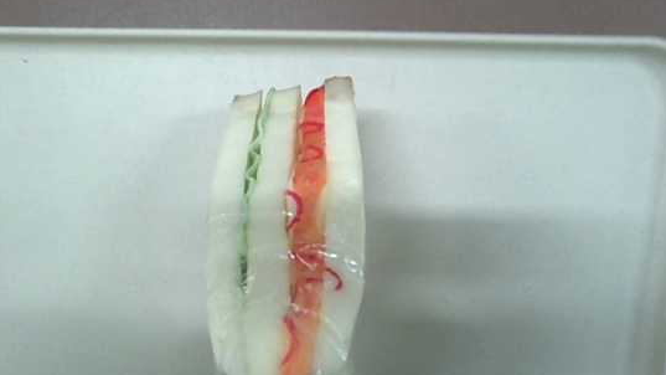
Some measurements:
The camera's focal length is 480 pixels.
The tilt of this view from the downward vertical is 6 degrees.
